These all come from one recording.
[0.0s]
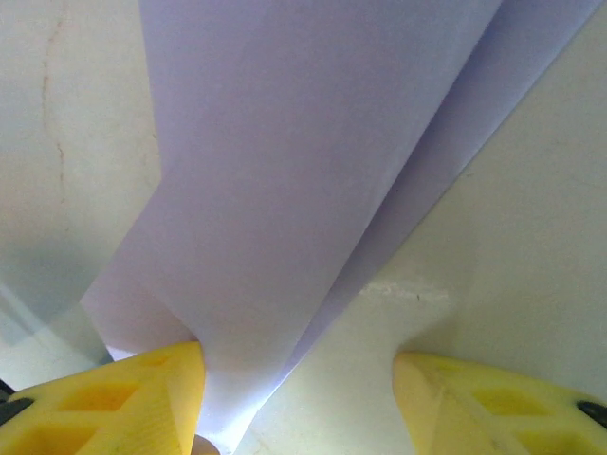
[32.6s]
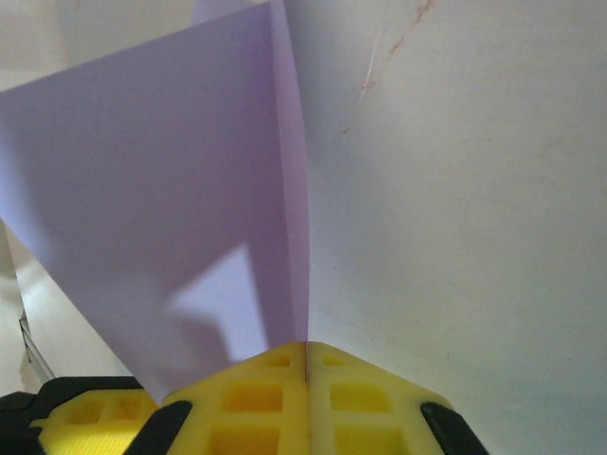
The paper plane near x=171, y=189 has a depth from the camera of ten centimetres.
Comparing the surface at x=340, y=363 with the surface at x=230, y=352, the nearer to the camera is the surface at x=340, y=363.
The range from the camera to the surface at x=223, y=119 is ten centimetres.
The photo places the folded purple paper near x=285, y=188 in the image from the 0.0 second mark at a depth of eight centimetres.
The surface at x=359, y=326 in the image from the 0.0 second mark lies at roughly nine centimetres from the camera.
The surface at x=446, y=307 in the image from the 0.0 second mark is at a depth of eight centimetres.
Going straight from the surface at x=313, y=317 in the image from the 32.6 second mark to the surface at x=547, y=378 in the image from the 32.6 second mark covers six centimetres.
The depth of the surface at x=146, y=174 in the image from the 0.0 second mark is ten centimetres.
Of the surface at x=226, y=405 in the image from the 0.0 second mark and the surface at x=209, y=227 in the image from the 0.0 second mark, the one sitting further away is the surface at x=226, y=405 in the image from the 0.0 second mark.
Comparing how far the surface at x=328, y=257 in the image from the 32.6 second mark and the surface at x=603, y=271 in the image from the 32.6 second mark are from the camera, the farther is the surface at x=328, y=257 in the image from the 32.6 second mark.
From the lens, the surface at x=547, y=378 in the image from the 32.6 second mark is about seven centimetres away.
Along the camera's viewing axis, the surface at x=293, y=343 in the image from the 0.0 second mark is ten centimetres out.
